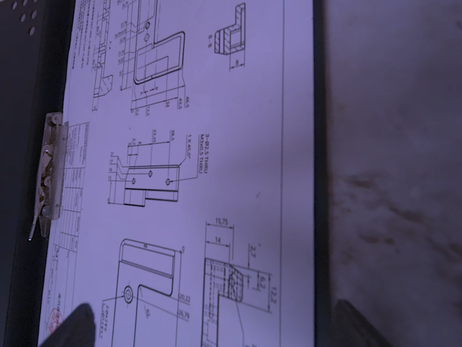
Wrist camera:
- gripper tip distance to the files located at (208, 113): 80 millimetres.
